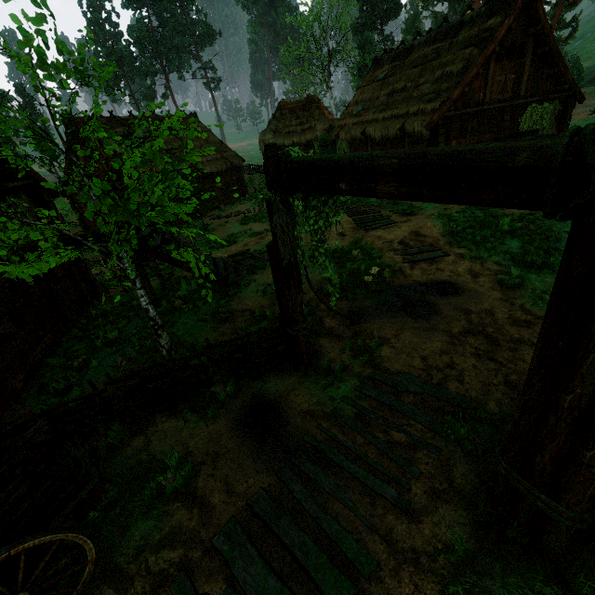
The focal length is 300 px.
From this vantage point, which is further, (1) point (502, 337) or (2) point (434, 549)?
(1) point (502, 337)

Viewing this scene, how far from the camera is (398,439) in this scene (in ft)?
13.4

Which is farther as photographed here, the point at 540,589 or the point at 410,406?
the point at 410,406

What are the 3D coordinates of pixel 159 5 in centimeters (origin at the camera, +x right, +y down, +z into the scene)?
(-2694, -5706, 5806)

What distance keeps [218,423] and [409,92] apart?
18.9 metres

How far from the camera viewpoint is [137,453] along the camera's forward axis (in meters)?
4.42

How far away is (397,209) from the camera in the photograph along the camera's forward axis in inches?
559

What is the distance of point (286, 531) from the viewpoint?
10.8 feet

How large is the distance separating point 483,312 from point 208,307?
21.1ft

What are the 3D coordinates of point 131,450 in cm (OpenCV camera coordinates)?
(-249, 230, 447)

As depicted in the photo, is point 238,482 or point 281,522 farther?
point 238,482

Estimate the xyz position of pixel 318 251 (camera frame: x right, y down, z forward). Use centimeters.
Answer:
(30, -66, 423)

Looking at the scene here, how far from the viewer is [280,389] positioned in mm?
5195

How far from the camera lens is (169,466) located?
4.05 m

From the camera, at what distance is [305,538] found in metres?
3.21

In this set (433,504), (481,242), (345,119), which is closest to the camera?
(433,504)

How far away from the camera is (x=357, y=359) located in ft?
17.9

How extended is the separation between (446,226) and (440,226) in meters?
0.42

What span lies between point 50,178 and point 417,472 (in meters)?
84.8

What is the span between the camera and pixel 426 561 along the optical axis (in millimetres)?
2928

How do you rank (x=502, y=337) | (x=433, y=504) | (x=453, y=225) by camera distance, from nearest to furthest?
(x=433, y=504)
(x=502, y=337)
(x=453, y=225)

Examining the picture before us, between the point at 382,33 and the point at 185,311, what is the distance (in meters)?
60.9

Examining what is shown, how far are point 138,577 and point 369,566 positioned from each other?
2.42 meters
